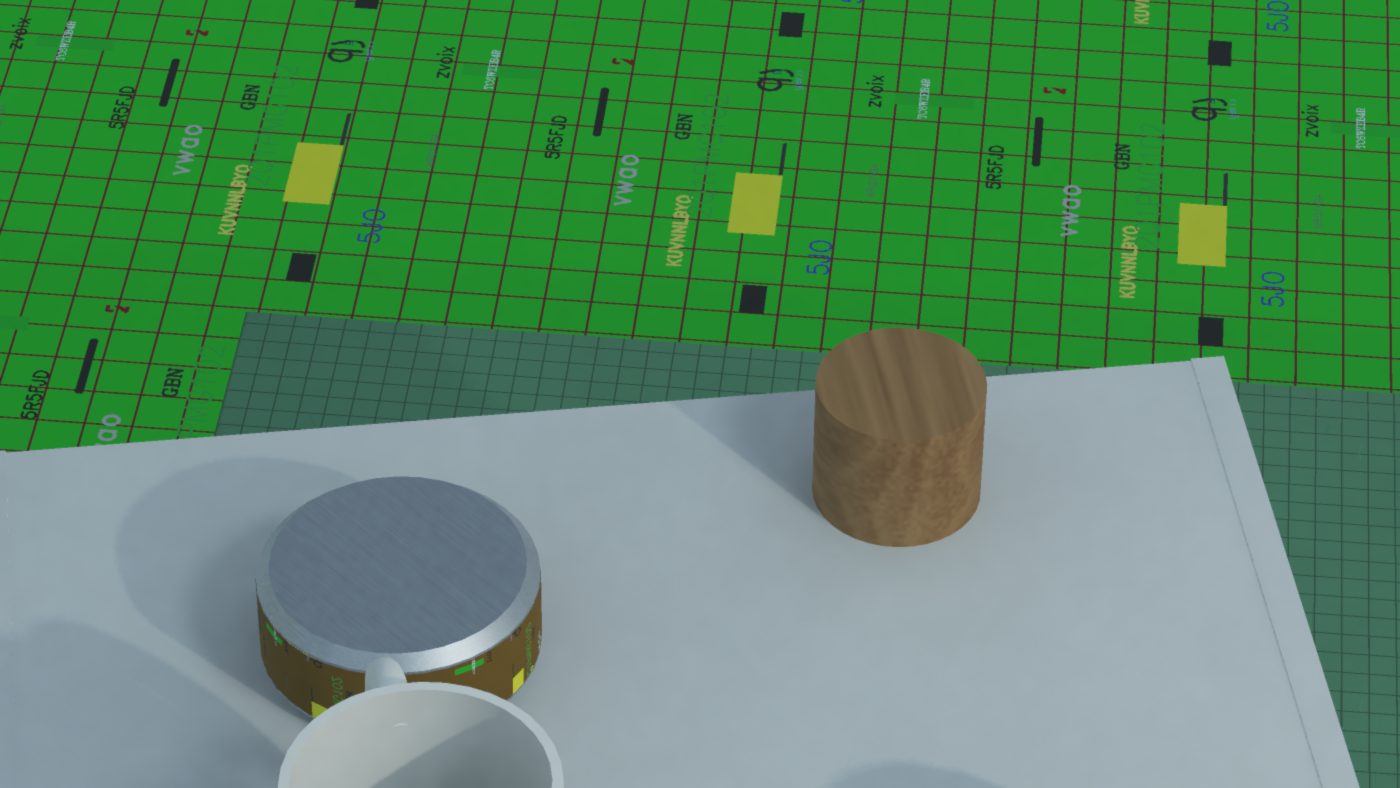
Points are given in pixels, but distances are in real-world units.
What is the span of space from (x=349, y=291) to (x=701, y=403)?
154.4cm

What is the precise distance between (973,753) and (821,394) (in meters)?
0.13

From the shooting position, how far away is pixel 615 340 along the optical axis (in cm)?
214.0

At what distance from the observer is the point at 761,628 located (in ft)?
4.94

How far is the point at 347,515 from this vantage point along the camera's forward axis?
149.0 cm

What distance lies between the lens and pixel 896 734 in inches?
57.93

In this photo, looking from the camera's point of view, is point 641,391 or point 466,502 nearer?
point 466,502

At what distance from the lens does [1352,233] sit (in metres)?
3.16

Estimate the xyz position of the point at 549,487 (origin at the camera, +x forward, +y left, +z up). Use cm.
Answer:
(155.2, 4.7, -2.9)

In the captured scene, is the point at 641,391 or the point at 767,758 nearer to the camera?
the point at 767,758

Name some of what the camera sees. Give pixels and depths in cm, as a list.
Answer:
- can (398, 591): 146.5 cm

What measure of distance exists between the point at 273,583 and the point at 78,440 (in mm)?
1555

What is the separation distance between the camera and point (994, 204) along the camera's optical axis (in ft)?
10.43

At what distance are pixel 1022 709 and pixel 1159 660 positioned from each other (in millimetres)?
48

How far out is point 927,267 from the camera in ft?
10.28

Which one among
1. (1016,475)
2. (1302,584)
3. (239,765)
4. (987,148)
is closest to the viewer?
(239,765)

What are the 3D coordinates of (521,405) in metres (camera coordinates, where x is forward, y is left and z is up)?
(2.108, 0.076, -0.005)

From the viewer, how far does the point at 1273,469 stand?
2082 millimetres
